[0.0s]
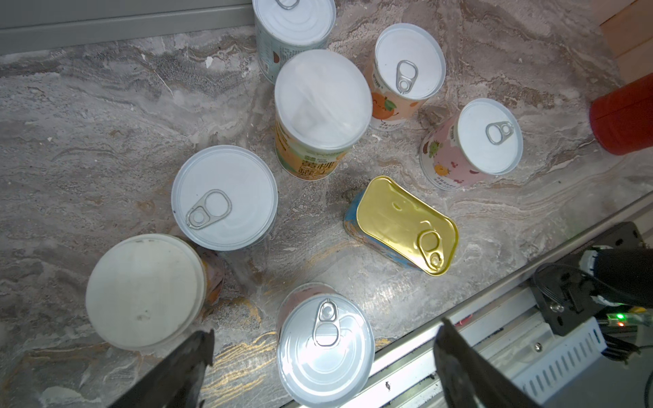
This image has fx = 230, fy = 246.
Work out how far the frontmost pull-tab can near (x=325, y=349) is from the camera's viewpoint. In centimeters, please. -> 16.5 cm
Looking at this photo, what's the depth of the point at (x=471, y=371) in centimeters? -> 7.3 cm
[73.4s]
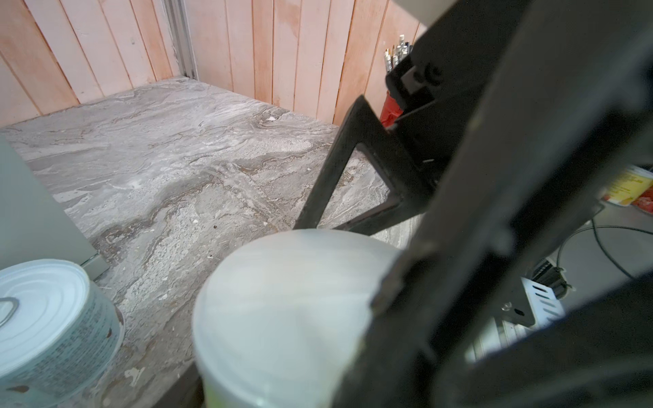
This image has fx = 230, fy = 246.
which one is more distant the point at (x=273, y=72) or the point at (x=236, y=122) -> the point at (x=273, y=72)
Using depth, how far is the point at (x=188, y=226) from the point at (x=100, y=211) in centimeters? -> 10.7 cm
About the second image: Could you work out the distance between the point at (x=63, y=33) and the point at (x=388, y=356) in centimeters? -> 70.5 cm
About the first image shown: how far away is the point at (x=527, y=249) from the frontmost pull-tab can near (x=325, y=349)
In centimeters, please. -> 29.4 cm
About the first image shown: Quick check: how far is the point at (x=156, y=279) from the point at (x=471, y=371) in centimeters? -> 16.8 cm
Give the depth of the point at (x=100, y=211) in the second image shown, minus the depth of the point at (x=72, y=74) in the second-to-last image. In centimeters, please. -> 6.0 cm
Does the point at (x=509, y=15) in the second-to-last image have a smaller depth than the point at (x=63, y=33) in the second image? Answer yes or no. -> yes
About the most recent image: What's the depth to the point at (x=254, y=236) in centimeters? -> 28.9 cm
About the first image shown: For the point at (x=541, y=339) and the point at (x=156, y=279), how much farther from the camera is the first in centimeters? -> 12.9 cm
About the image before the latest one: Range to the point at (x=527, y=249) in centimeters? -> 29.1 cm
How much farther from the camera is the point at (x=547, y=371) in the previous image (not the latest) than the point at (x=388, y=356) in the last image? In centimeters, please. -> 24.0 cm
